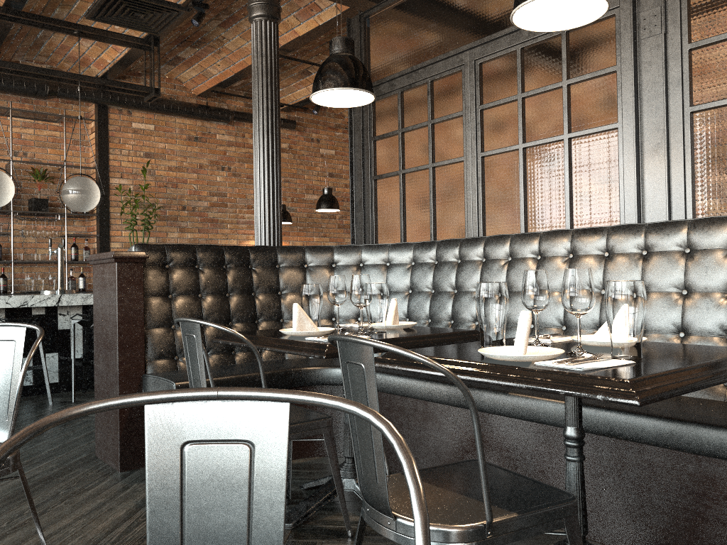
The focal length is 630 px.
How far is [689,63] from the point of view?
9.90 ft

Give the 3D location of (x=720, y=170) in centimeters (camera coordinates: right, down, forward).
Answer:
(166, -47, 292)

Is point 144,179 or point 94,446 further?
point 144,179

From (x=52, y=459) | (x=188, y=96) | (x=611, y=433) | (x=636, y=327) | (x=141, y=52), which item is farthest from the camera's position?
(x=188, y=96)

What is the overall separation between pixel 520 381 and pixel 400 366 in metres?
0.42

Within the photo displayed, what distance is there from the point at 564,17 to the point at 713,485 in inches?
61.9

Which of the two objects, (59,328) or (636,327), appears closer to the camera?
(636,327)

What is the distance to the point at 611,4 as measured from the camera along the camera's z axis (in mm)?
3304

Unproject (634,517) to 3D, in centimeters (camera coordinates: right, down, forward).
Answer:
(95, 86, 220)

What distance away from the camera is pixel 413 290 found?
12.5ft

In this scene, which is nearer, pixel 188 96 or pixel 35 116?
pixel 35 116

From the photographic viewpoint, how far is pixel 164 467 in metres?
0.73

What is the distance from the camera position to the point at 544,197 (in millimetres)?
3673

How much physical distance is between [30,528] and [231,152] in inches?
267

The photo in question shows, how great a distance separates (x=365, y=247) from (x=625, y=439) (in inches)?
85.8

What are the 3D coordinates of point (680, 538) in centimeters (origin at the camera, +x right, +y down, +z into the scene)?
(104, 88, 208)

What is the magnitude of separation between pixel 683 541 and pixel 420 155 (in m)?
3.03

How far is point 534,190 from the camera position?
3.73 meters

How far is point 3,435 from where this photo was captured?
212cm

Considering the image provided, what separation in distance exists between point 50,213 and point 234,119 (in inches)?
105

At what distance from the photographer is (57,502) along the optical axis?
112 inches

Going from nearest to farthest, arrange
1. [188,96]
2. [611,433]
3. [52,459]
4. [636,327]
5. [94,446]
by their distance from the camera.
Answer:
[636,327] < [611,433] < [52,459] < [94,446] < [188,96]

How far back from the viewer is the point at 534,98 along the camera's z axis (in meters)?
3.72
